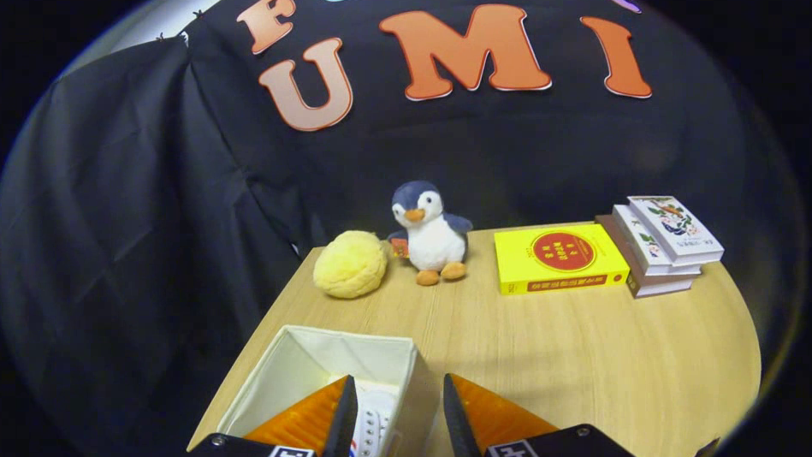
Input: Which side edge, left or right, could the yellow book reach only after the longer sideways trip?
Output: left
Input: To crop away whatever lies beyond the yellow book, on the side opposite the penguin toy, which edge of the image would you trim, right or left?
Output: right
